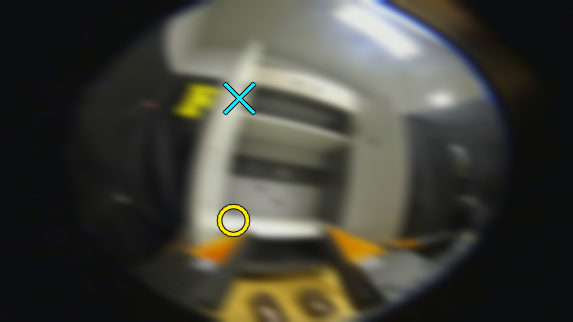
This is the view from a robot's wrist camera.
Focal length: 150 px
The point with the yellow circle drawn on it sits 20 inches from the camera.
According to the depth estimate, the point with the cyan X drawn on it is 14 inches from the camera.
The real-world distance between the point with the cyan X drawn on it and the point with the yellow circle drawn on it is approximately 20 inches.
